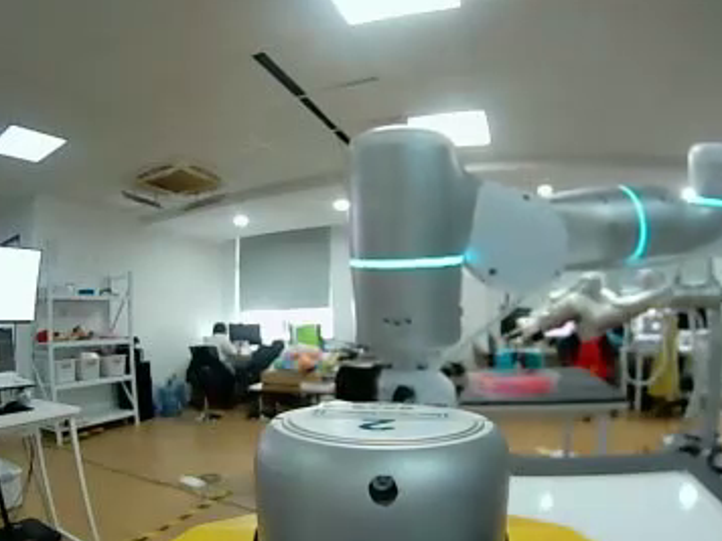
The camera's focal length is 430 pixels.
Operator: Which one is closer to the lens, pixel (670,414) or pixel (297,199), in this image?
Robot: Pixel (670,414)
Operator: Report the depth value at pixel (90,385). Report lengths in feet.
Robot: 13.3 ft
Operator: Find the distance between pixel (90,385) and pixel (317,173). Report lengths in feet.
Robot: 11.3 ft
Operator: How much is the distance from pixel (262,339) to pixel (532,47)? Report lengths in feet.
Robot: 15.1 ft
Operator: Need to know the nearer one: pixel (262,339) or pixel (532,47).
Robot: Pixel (532,47)
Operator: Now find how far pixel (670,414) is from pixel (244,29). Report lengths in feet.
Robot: 15.5 ft
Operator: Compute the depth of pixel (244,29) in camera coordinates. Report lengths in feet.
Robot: 6.6 ft
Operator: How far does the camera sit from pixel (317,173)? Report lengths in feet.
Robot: 14.3 ft
